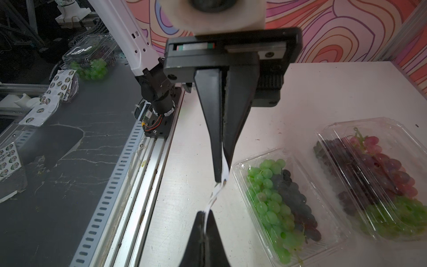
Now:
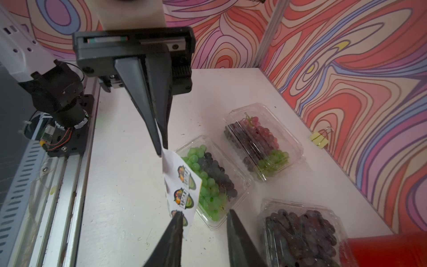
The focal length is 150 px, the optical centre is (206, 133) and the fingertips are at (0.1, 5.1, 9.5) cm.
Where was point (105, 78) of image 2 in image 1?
[188, 83]
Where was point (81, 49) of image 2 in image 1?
[169, 57]
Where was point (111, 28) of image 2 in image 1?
[201, 33]
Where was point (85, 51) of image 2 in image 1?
[172, 60]
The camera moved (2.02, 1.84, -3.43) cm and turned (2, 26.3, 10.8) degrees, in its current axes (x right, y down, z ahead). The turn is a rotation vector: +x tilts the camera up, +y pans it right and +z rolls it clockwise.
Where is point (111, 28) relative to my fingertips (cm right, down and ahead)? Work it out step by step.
Same point in image 1: (201, 33)
Lens distortion: small
With the camera's turn undone = (201, 33) rotated by (-2, -26.3, -10.8) degrees = (105, 35)
Shift in y = 35 - 28 = 7 px, too small to triangulate
Depth by eye: about 13.0 cm
Right of the camera: about -8.2 cm
Down from the camera: about -8.5 cm
From the fingertips = (right, down, depth) - fingertips = (-8.2, -8.5, 13.0) - (0.1, 5.1, 9.5) = (-8.3, -13.6, 3.5) cm
Between the fingers? no
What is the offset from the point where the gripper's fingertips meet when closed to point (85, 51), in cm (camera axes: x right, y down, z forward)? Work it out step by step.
Same point in image 1: (172, 60)
Lens distortion: small, but non-square pixels can throw off triangulation
Depth by eye: about 12.1 cm
Right of the camera: about -9.8 cm
Down from the camera: about -6.2 cm
From the fingertips = (right, down, depth) - fingertips = (-9.8, -6.2, 12.1) - (0.1, 5.1, 9.5) = (-9.9, -11.3, 2.6) cm
Between the fingers? no
